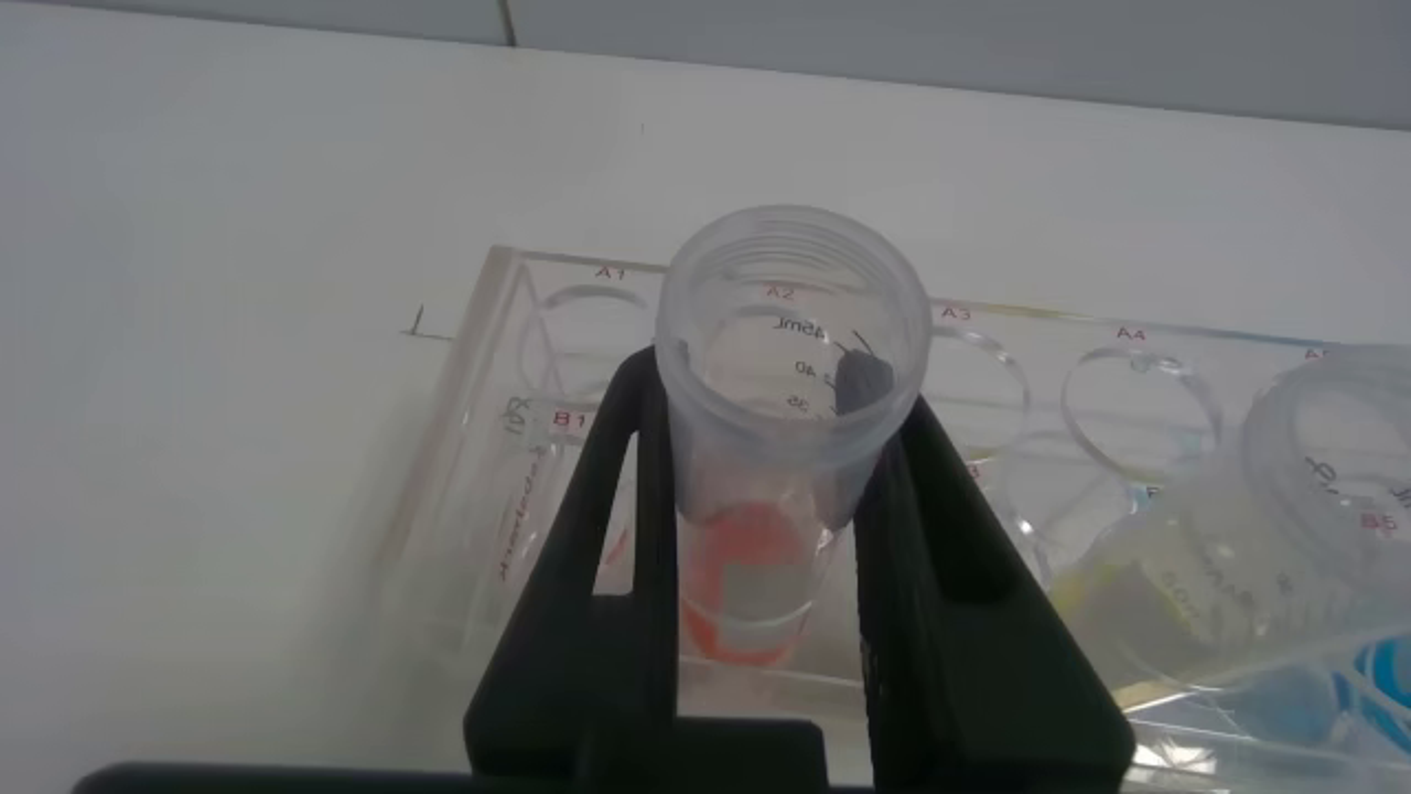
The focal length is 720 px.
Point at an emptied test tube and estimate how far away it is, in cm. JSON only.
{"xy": [796, 309], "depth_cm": 11.6}
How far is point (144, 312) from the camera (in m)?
0.233
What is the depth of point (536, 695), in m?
0.069
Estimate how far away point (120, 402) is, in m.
0.216
